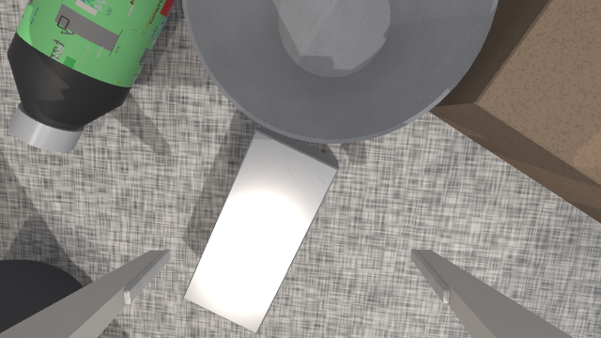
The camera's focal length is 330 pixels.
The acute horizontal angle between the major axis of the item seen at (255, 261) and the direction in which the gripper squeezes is 65 deg.
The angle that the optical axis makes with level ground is 80 deg.
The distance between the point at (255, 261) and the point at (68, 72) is 12 centimetres.
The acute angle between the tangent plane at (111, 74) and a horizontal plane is 68 deg.
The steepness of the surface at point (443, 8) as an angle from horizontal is 57 deg.
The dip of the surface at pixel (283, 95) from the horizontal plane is 57 deg.
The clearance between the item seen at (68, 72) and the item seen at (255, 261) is 7 centimetres.
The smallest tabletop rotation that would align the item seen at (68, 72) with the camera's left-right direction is 57 deg.
